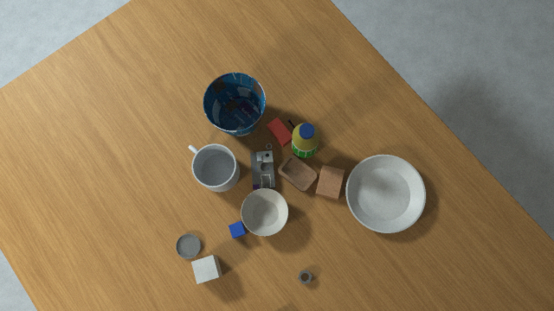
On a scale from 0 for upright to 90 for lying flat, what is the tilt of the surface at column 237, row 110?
Approx. 90 degrees
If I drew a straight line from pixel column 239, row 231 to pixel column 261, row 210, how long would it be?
Approx. 68 mm
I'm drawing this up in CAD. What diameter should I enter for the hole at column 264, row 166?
Approx. 20 mm
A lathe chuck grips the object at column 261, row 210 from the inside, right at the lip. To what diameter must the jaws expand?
Approx. 96 mm
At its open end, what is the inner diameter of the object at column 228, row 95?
Approx. 126 mm
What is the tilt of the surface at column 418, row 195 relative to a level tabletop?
Approx. 41 degrees
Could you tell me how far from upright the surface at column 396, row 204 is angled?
Approx. 90 degrees
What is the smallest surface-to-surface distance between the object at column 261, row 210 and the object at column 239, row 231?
Approx. 6 mm
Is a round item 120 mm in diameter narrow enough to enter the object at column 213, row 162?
Nope
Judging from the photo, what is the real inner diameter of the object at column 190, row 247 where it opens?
Approx. 50 mm
